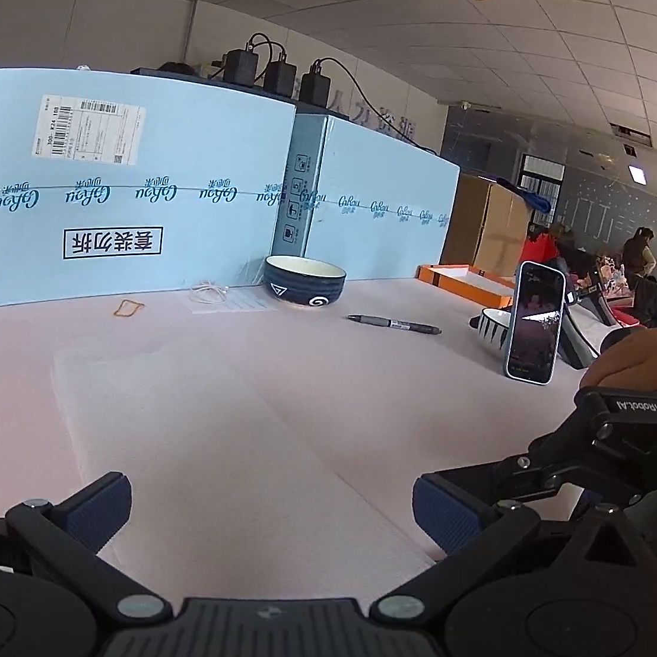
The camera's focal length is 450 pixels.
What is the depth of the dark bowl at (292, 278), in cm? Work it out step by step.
Actual size ≈ 10.6 cm
Opposite edges: (264, 274), (342, 288)
Size in pixels = sqrt((342 - 264)^2 + (288 - 274)^2) = 79 px
Distance from the camera = focal length * actual size / size in pixels = 450 * 10.6 / 79 = 60.4 cm
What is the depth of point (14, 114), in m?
0.360
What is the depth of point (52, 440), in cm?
26.6
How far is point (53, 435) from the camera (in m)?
0.269
